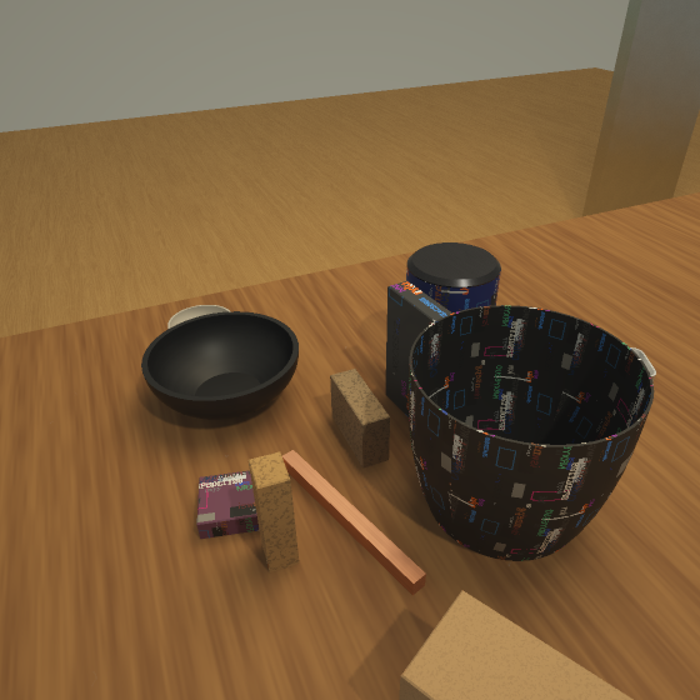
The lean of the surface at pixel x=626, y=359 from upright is 1°.
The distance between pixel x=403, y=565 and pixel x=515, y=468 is 10.1 centimetres.
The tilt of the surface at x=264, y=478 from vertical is 89°.
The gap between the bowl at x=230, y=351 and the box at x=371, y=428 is 3.2 centimetres.
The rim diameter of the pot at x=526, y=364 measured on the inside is 13.4 centimetres.
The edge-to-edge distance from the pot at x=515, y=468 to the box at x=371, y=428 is 2.1 centimetres.
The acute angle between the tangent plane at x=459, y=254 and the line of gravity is 90°.
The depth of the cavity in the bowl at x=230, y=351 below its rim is 4.3 centimetres.
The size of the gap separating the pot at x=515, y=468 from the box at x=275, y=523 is 7.9 centimetres.
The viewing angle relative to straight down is 55°.
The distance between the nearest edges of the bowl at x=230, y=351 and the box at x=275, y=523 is 9.7 centimetres.
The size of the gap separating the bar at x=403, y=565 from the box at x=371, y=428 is 3.4 centimetres.
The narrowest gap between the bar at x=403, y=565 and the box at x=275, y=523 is 3.1 centimetres.
